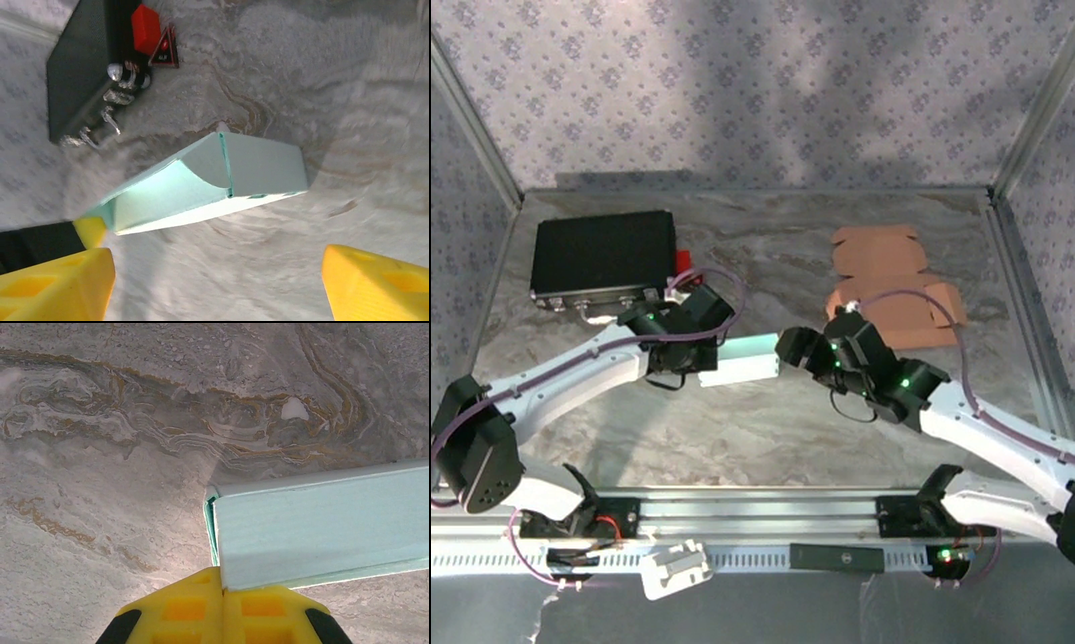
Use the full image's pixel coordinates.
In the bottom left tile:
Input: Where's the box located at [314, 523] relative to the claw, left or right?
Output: Right
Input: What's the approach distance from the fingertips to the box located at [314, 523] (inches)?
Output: ~0.6 inches
